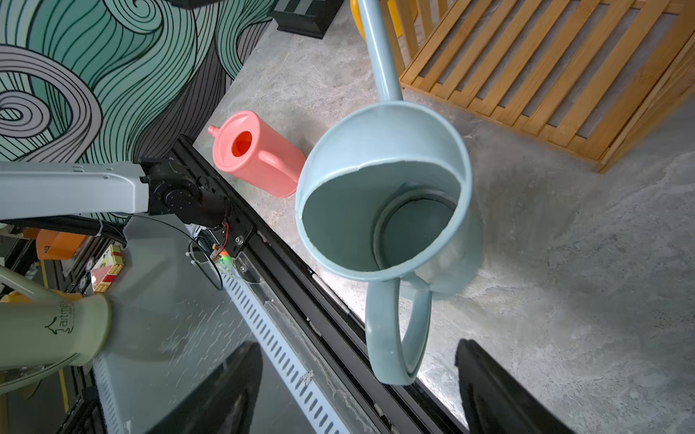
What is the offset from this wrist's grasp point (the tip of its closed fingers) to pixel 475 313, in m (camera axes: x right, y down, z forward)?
(0.144, 0.059, 0.194)

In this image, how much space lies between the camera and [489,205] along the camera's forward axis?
308mm

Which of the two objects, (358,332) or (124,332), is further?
(124,332)

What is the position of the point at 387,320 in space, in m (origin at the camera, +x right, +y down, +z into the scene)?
(0.018, 0.053, 0.131)

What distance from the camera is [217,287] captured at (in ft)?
1.496

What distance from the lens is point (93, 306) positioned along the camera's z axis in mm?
565

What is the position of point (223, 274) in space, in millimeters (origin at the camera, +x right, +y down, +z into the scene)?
(-243, 105, 456)

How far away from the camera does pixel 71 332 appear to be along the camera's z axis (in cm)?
52.6

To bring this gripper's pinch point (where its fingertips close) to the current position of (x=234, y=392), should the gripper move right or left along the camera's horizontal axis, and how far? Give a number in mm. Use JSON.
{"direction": "left", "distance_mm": 40}

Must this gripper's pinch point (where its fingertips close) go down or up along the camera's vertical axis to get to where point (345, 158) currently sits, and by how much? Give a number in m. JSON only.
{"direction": "up", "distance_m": 0.081}

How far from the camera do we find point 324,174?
5.62 inches

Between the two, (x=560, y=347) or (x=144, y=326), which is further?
(x=144, y=326)

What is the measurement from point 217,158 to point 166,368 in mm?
401

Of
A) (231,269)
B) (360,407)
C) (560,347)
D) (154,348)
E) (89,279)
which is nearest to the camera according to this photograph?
(560,347)

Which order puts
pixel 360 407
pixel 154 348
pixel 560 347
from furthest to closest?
pixel 154 348, pixel 360 407, pixel 560 347

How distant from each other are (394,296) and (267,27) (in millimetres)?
674

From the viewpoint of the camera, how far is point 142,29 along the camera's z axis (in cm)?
51.3

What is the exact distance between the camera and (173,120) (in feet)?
2.076

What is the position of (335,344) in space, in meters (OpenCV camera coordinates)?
(-0.026, 0.173, 0.347)

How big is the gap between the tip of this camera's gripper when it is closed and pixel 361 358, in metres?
0.267

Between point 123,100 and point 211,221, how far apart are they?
371 mm

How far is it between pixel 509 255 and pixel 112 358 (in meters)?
0.805

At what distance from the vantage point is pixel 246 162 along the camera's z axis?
1.118ft

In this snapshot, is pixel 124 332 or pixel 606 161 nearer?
pixel 606 161

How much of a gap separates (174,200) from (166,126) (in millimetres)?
369

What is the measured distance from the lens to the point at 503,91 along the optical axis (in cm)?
32.0

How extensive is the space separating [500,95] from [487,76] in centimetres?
3.4
